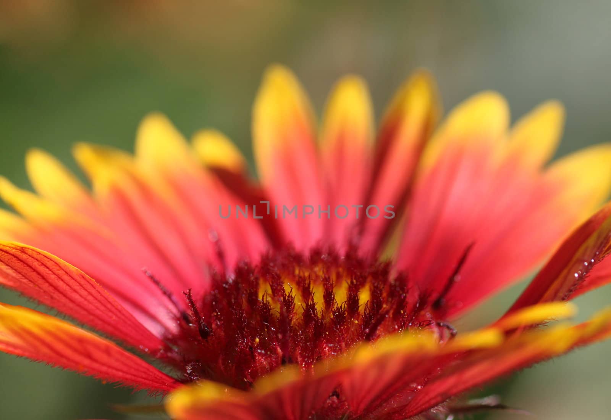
If you measured from the camera, how much farther would the orange petal located at (289, 153) be than the dark red hairy florets located at (291, 315)? In centimeters, please.
2.7cm farther.
Can you tell how far the spot at (149, 343) is from the camera? In centimeters, please.
8.2cm or so.
Tell me the distance from the viewpoint to the spot at (332, 187). In centimeters, please.
Approximately 10.4cm.
Give me the range from the camera to the spot at (456, 237). In centimeters, please.
About 9.7cm from the camera.
How far is the spot at (229, 175) from me, looking through this camera? In centimeters, please.
The spot at (229, 175) sits about 10.5cm away.
What distance is there between the orange petal located at (289, 153) and the dark red hairy florets located at (291, 315)? In centimeters, please.
approx 3.1cm
